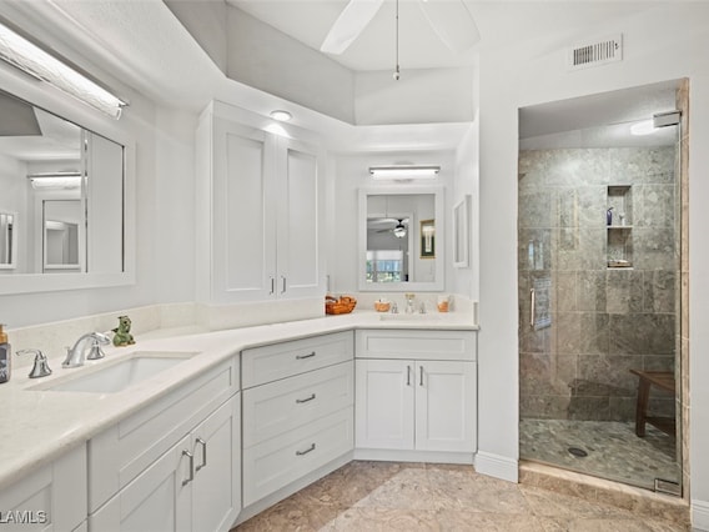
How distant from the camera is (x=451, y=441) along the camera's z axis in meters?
2.32

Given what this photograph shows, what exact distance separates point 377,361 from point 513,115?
1743mm

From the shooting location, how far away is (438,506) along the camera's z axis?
1959 millimetres

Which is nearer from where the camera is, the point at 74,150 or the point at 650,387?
the point at 74,150

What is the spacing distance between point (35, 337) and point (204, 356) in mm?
674

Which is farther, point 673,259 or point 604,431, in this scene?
point 604,431

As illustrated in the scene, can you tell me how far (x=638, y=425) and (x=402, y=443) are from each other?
144 cm

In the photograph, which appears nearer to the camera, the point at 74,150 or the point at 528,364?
the point at 74,150

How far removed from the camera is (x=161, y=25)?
5.09 ft

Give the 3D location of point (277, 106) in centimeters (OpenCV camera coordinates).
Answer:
(-47, -98, 225)

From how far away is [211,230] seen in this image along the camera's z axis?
2206mm

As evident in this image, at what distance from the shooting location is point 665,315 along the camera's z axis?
201 cm

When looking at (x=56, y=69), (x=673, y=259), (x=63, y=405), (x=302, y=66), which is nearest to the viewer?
(x=63, y=405)

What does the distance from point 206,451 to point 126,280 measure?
1.11 metres

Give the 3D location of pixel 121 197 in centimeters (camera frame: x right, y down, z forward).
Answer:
(-129, -38, 203)

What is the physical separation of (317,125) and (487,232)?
1.37m

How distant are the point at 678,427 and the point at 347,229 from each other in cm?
250

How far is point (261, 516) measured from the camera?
1894 millimetres

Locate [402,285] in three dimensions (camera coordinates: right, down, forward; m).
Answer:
(0.42, 0.17, 3.14)

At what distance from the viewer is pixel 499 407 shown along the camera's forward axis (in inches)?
87.3

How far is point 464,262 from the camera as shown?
8.47 ft

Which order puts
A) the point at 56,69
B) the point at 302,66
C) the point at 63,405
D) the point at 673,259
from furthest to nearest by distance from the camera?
the point at 302,66, the point at 673,259, the point at 56,69, the point at 63,405

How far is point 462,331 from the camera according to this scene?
7.54 ft
